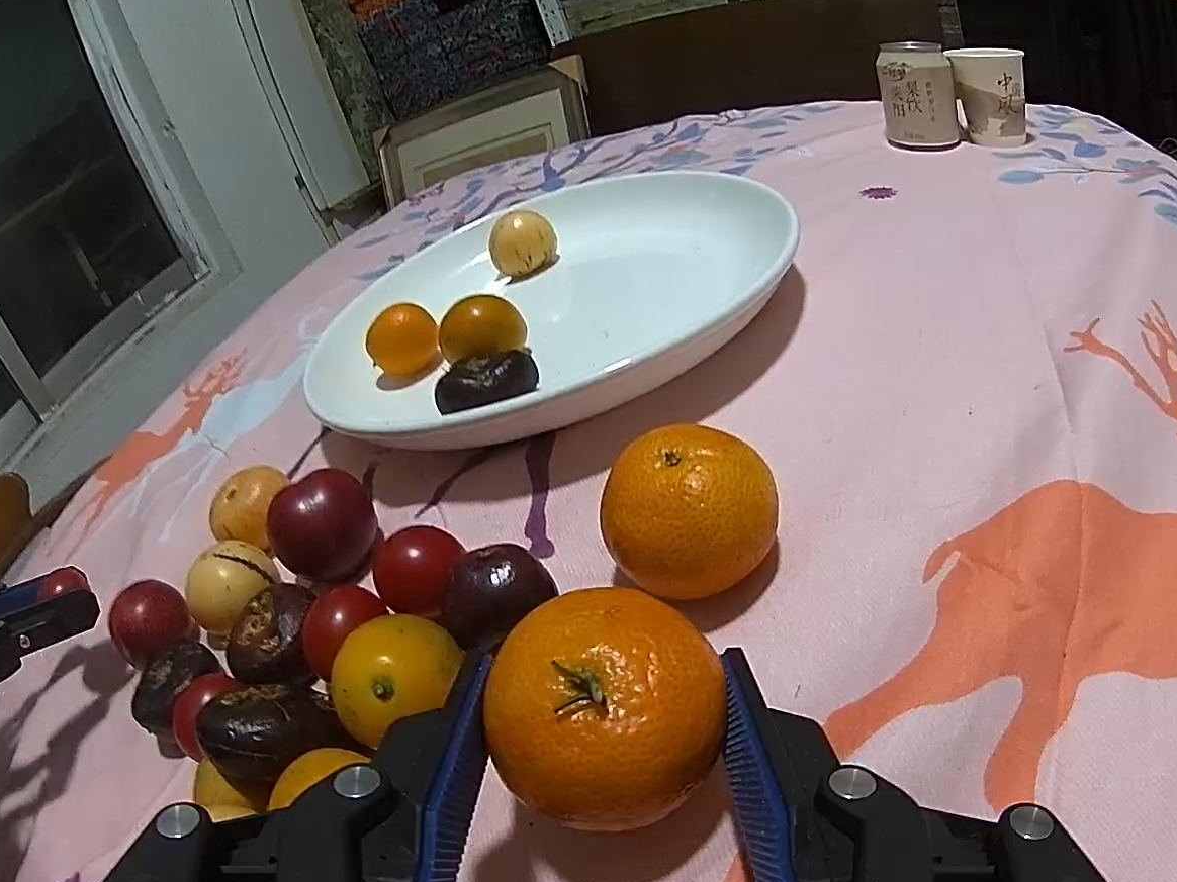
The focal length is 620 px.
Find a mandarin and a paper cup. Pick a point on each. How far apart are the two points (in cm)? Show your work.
Mandarin: at (606, 692), depth ≈ 9.3 cm
Paper cup: at (988, 77), depth ≈ 33.5 cm
Offset in the image plane ≈ 47.7 cm
Depth offset = 33.5 - 9.3 = 24.2 cm
Total distance = √(offset in the image plane² + depth offset²) = √(47.7² + 24.2²) = 53.5 cm
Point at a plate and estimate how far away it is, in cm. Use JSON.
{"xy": [667, 264], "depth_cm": 31.4}
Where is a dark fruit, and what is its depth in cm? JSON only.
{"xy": [493, 583], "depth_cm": 16.2}
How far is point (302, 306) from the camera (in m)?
0.48
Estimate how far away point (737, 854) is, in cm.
11.0
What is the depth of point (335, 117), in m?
1.37
